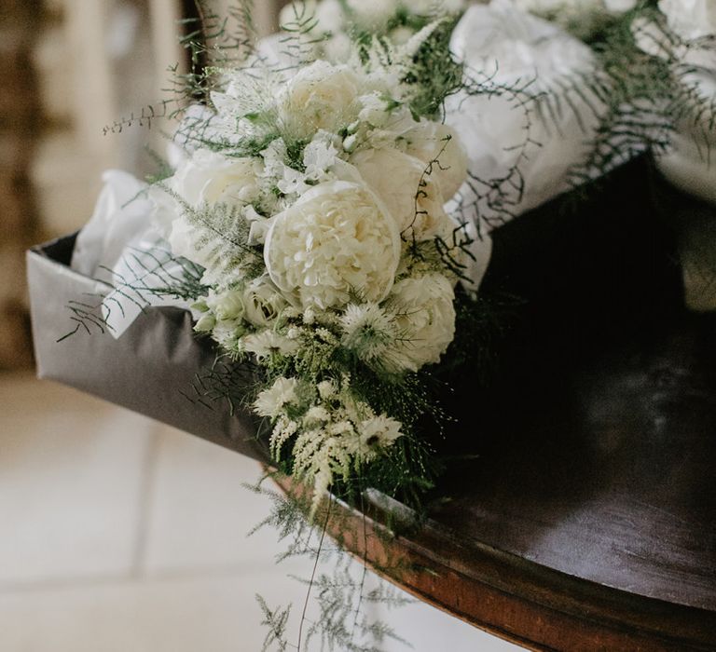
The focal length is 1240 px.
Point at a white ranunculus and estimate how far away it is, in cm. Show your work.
Position in the image: (333, 247)
Edge pixels: (265, 260), (398, 233)
Size in the image = √((398 - 265)² + (260 - 233)²) = 136 px
Physical size ≈ 9.0 cm
Distance = focal length · physical size / size in the image = 1240 · 9.0 / 136 = 82.1 cm
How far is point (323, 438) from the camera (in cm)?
82.2
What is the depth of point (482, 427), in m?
0.952
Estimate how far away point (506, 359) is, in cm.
105.1
